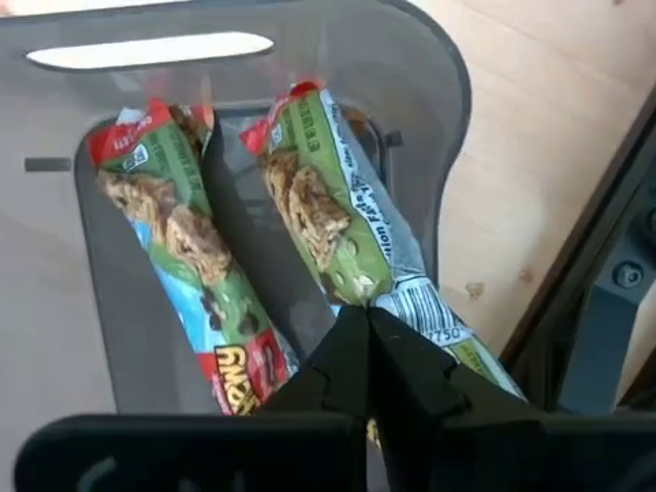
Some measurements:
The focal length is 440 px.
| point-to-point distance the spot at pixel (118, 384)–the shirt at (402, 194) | no shirt in this image |
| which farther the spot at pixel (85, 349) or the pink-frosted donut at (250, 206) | no pink-frosted donut visible |
| depth of the green-and-red bar at (335, 205) | 11.3 cm |
